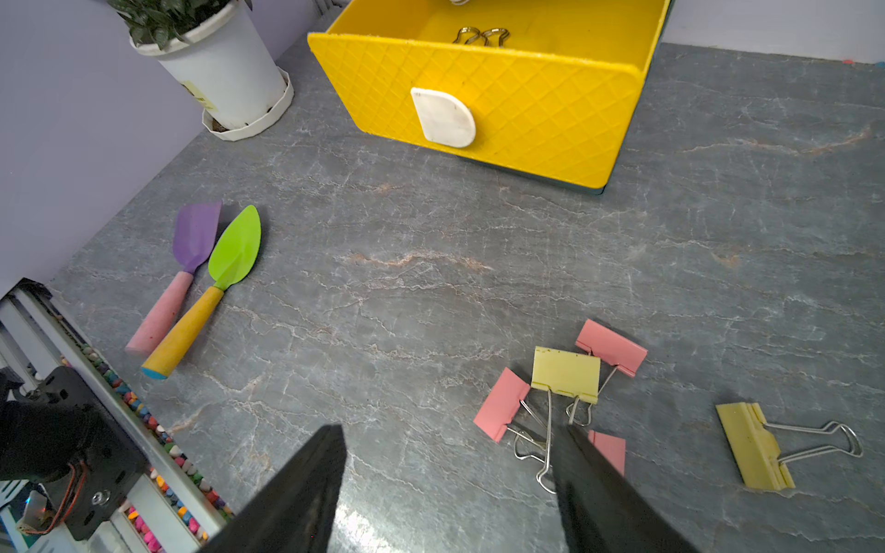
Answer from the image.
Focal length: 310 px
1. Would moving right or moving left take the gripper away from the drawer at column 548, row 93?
Left
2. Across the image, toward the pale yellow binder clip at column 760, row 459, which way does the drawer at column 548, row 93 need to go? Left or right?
Right
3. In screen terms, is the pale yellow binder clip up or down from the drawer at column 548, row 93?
Down
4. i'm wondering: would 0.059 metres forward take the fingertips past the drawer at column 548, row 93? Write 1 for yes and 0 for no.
0
